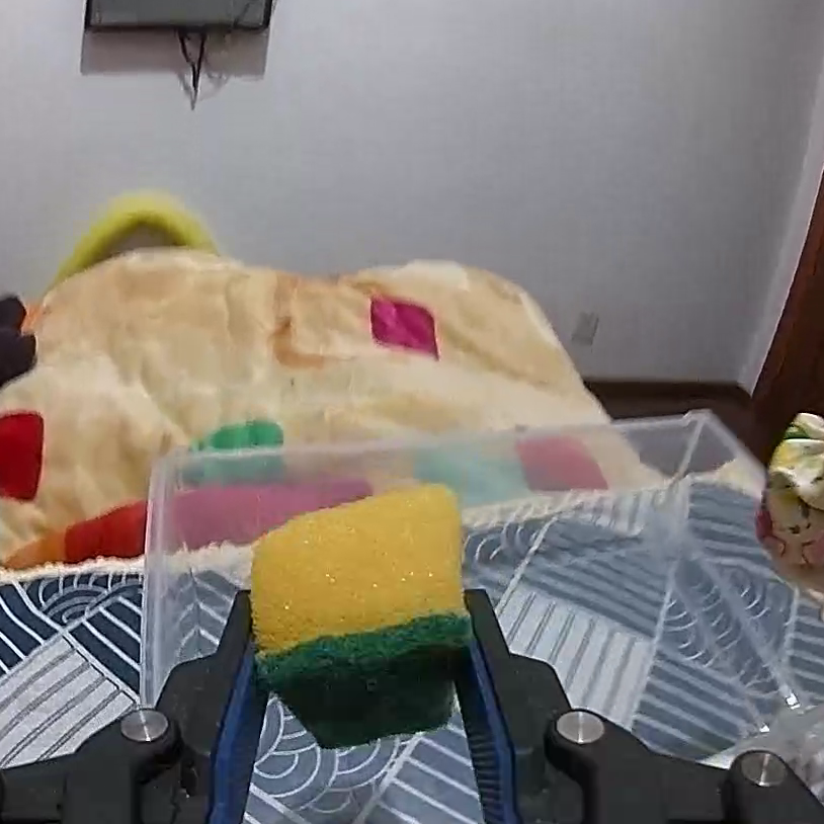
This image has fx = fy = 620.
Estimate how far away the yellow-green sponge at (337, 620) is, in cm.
9.7
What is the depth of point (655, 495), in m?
0.31
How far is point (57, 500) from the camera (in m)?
0.50
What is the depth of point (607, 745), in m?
0.07
